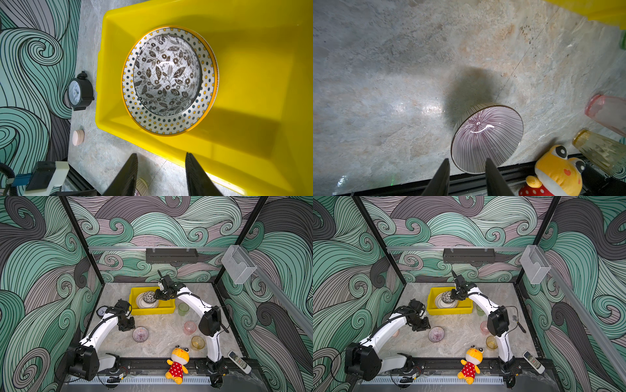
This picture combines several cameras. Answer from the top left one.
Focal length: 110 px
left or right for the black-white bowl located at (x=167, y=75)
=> right
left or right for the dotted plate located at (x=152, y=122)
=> left
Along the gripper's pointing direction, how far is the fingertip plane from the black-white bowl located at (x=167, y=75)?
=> around 0.137 m
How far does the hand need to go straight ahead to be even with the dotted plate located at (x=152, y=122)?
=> around 0.135 m
